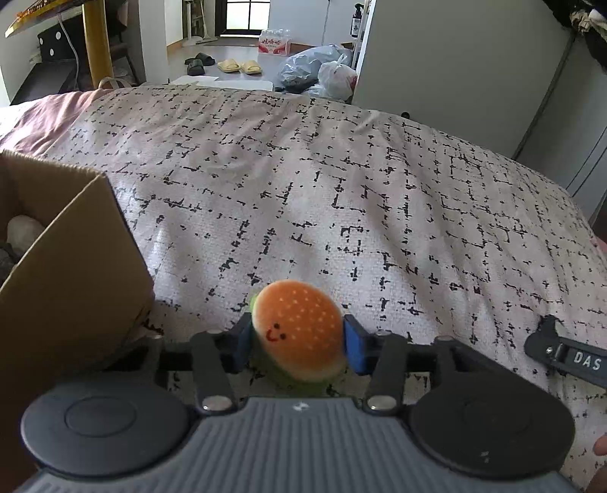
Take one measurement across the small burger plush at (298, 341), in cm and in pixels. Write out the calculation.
Physical span ≈ 4.9 cm
Edge pixels: (294, 280), (302, 381)
Apparent span = √((302 - 294)² + (381 - 280)²) = 101 px
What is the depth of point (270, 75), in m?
1.483
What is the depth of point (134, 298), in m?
0.125
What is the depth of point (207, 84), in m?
1.343
